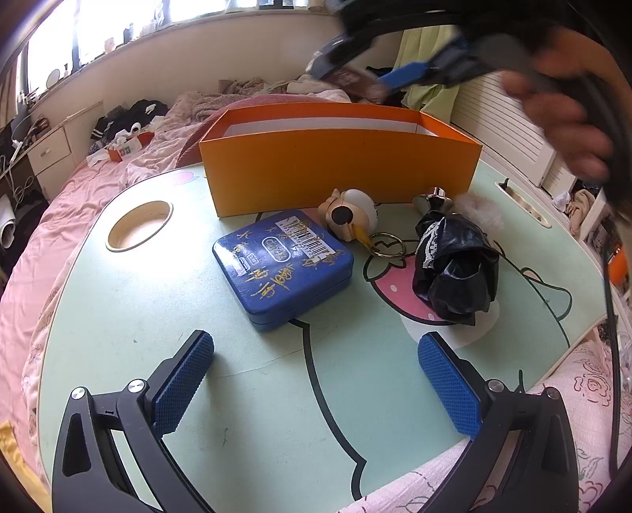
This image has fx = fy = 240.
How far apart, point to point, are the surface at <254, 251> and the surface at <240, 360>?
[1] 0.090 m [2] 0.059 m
2
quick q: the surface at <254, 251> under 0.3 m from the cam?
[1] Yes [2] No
1
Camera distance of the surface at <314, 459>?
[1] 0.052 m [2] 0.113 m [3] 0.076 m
3
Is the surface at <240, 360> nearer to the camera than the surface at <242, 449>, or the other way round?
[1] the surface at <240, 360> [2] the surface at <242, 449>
2
